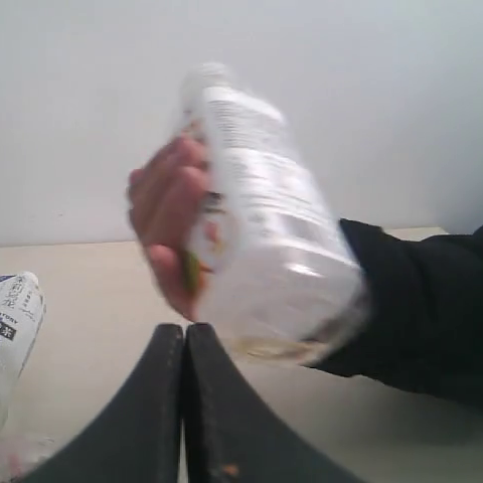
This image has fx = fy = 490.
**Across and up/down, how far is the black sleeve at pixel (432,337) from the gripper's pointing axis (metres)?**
0.153 metres to the right, 0.099 metres down.

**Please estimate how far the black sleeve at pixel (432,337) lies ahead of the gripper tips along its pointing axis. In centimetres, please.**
~15.9 centimetres.

